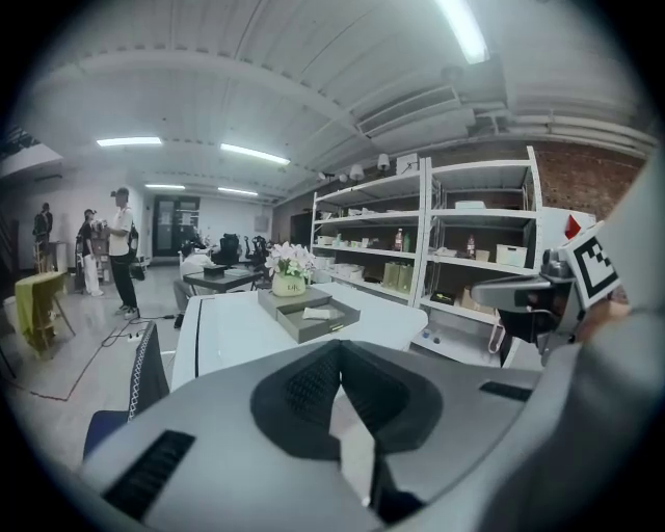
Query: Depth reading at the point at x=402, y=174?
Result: 1.51 m.
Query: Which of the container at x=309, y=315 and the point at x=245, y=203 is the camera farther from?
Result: The point at x=245, y=203.
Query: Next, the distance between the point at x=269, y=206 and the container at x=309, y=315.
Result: 6.29 m.
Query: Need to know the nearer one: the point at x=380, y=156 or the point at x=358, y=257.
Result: The point at x=380, y=156.
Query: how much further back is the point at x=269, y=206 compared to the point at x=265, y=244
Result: 0.84 m.
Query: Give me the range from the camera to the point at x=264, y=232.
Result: 5.67 m.
